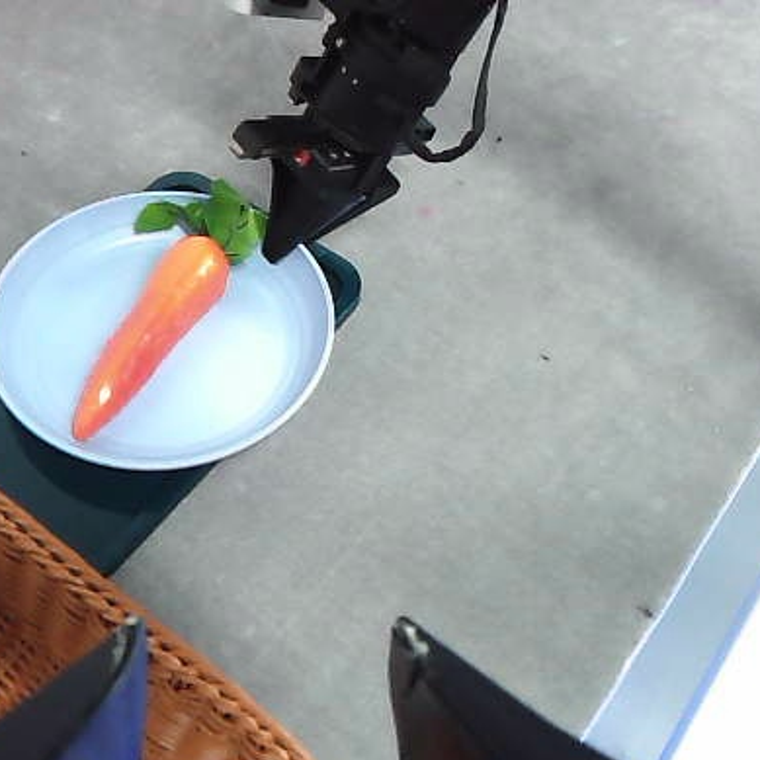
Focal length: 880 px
Sideways, where's the tray at x=4, y=440 compared to the fingertips?
[A] 5.9 inches left [B] 5.9 inches right
-> [A]
In this image, how far are the gripper's fingertips from the plate at x=239, y=374?
[A] 25.3 inches [B] 15.7 inches [C] 9.8 inches
-> [B]
what's the forward distance to the tray at x=4, y=440 from the fingertips along the tool axis
[A] 8.7 inches [B] 14.3 inches [C] 3.3 inches [D] 5.3 inches
-> [B]
In the left-right direction, how far is the carrot at x=143, y=338 from the fingers?
[A] 2.8 inches left [B] 2.8 inches right
-> [A]
how far is the carrot at x=143, y=338 in front of gripper along the direction its pointing
[A] 15.0 inches [B] 8.6 inches [C] 4.9 inches [D] 26.0 inches
-> [A]
